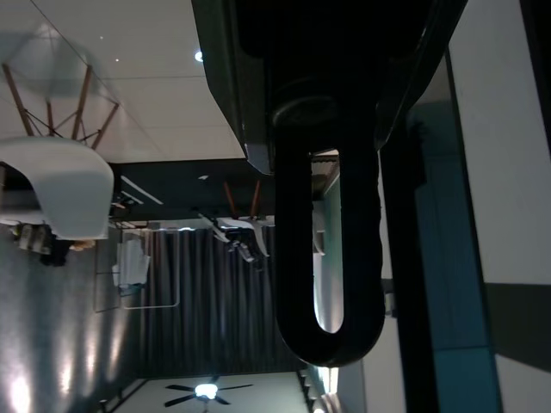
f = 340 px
Please determine whether the point at (x=347, y=249) is closer to the camera than the point at (x=490, y=250).
Answer: yes
Please determine whether the point at (x=417, y=75) is closer to the camera than the point at (x=66, y=34).
Answer: yes
Please determine whether the point at (x=295, y=122) is closer to the camera than the point at (x=500, y=399).
Answer: yes
Find the distance between the point at (x=458, y=134) and the camera. [inches]
Answer: 43.8
The point at (x=295, y=122) and the point at (x=66, y=34): distance (inches)?
Answer: 58.5
How far is the point at (x=458, y=134) from the point at (x=417, y=75) (inches)?
Answer: 47.5
